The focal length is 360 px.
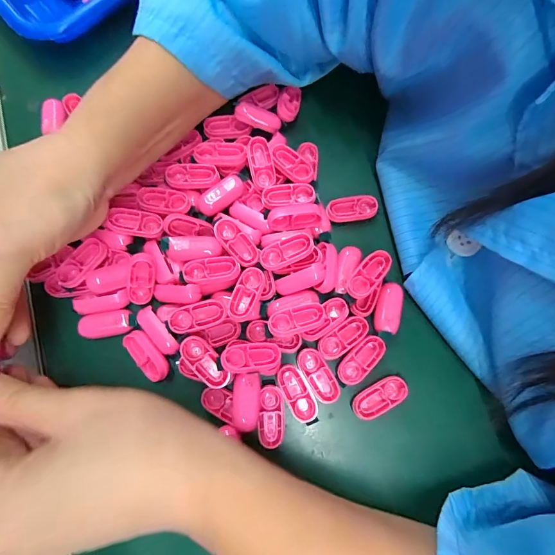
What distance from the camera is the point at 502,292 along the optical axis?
0.192 metres

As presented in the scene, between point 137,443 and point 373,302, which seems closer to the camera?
point 137,443

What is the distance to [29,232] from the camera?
0.164 metres

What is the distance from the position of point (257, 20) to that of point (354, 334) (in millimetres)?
195

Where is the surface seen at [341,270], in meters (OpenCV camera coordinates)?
(0.040, -0.004, 0.228)

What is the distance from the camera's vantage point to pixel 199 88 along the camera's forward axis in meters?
0.221

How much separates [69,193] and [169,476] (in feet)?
0.456

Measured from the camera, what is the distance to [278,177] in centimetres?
24.4

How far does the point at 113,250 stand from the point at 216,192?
76 mm

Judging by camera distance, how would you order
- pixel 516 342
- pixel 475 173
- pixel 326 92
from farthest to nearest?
pixel 326 92 > pixel 475 173 > pixel 516 342

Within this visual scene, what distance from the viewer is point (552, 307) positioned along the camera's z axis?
0.172 metres

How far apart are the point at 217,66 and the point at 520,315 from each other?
0.219 meters

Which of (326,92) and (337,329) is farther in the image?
(326,92)

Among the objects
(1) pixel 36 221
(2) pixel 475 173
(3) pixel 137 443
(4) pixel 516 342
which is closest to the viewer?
(3) pixel 137 443

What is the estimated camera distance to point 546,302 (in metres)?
0.174

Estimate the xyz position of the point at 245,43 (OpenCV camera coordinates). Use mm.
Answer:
(-19, -139, 213)

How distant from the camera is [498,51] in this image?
6.12 inches

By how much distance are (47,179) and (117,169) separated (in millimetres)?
41

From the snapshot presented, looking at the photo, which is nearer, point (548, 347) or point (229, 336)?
point (548, 347)

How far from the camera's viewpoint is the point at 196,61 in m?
0.208

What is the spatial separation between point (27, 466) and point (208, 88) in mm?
217

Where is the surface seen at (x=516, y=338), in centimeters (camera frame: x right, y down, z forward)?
(12.3, 3.1, 18.6)

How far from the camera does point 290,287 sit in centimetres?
22.3
